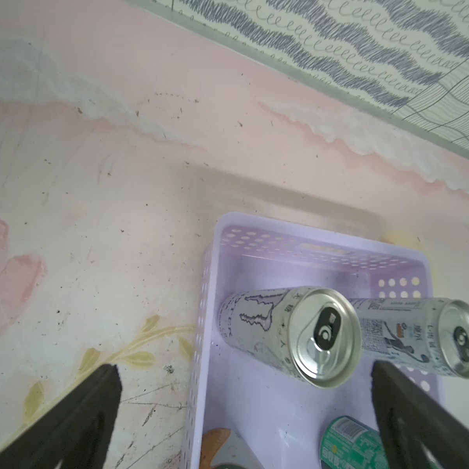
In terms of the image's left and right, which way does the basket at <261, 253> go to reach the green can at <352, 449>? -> Right.
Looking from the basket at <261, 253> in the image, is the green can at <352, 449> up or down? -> Down.
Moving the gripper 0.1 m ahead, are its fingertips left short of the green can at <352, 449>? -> No.
